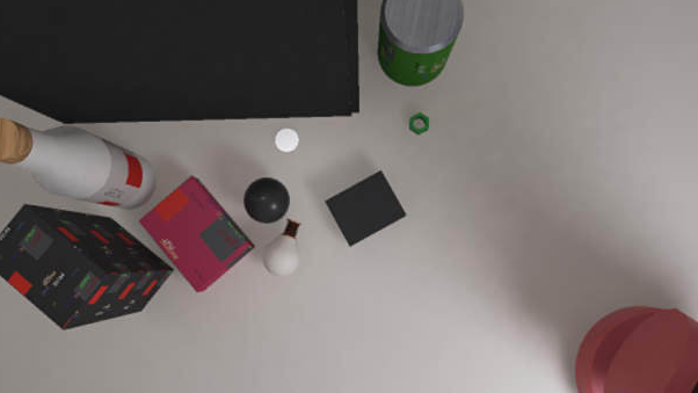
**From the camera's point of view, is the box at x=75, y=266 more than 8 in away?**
Yes.

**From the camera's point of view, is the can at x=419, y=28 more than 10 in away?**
Yes.

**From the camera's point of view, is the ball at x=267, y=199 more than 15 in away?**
Yes.

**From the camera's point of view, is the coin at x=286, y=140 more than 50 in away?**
No.

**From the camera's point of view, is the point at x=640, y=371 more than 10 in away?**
Yes.

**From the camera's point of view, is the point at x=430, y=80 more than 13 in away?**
Yes.

